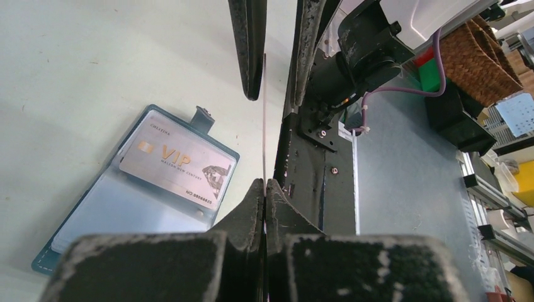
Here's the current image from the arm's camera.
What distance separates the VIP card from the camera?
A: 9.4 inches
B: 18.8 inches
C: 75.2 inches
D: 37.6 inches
A: 9.4 inches
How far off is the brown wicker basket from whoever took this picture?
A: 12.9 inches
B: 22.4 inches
B: 22.4 inches
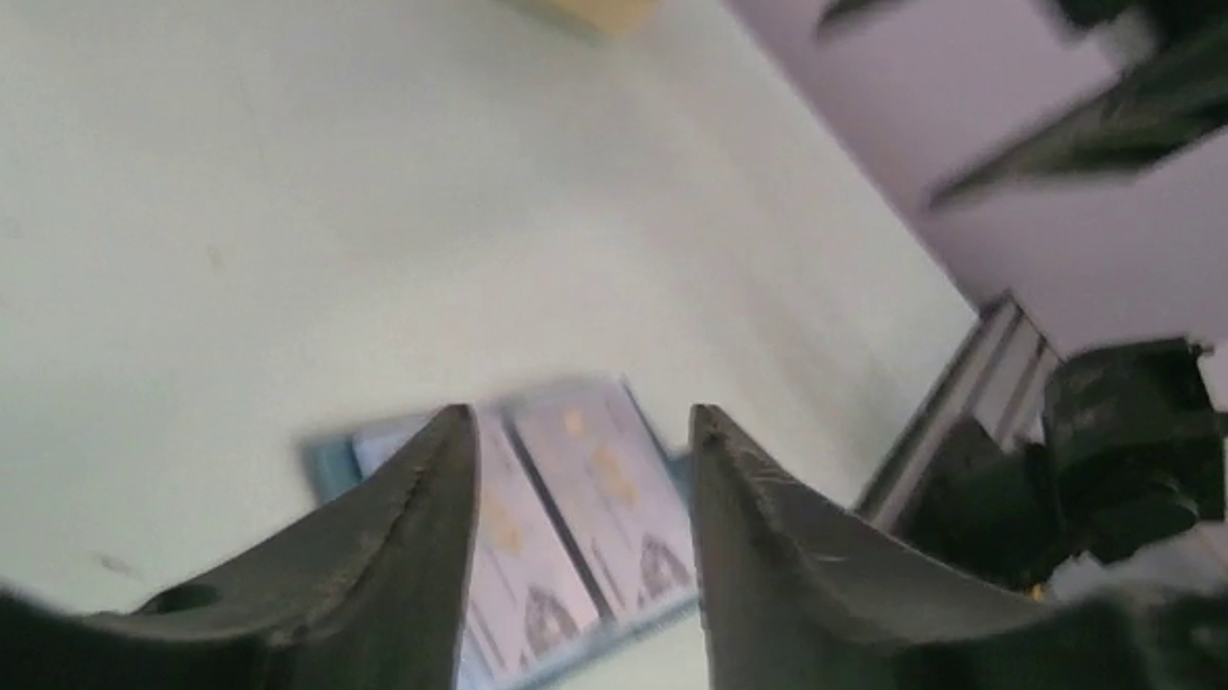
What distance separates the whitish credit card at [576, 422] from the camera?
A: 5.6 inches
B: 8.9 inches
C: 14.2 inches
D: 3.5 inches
C: 14.2 inches
